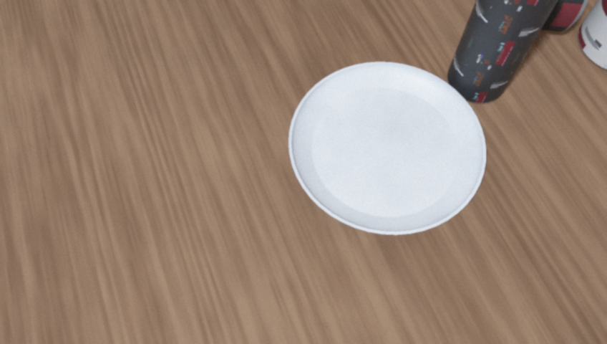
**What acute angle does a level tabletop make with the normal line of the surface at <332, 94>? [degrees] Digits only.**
63

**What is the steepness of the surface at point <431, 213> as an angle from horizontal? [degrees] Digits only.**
28

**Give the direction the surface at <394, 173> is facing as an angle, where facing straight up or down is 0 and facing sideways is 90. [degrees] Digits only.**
0

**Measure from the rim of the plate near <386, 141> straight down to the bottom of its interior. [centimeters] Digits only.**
1.2

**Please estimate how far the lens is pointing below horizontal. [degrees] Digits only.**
64

